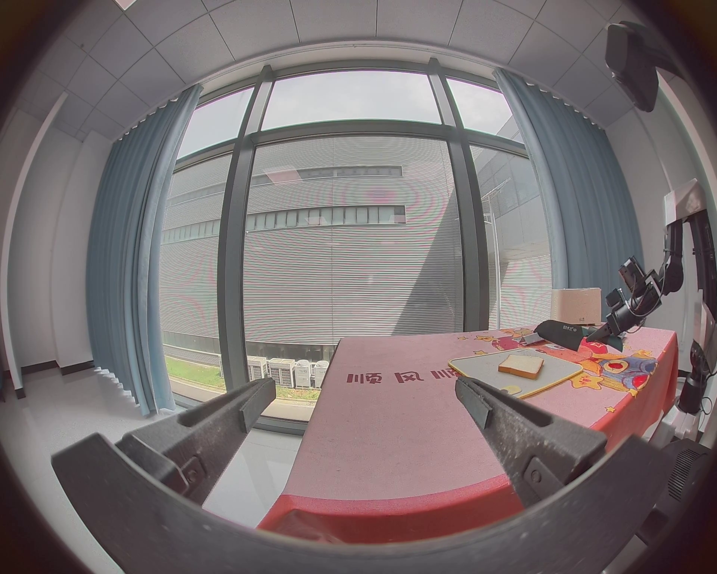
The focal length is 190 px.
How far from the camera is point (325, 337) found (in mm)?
1068

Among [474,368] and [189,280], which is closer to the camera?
[474,368]

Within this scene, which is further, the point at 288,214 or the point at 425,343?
the point at 288,214

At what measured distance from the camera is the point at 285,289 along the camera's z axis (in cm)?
107.0

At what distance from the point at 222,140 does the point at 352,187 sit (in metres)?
1.083

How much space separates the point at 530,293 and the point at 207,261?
209.1 centimetres

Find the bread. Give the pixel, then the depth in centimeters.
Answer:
(522, 364), 30.4 centimeters

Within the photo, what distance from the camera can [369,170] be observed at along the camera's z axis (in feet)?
3.525

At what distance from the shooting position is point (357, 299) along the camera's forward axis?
106.7 cm

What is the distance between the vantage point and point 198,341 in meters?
1.032

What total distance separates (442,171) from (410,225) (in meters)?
0.446

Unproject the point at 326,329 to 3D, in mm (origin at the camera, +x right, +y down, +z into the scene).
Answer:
(-177, 232, 1069)

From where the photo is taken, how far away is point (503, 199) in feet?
3.423

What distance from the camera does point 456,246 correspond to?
3.474ft

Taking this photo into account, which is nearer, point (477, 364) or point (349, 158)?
point (477, 364)

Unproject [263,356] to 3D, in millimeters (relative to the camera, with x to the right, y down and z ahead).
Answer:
(-568, 411, 1067)

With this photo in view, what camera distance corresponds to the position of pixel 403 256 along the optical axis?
1064 mm

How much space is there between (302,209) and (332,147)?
469 millimetres
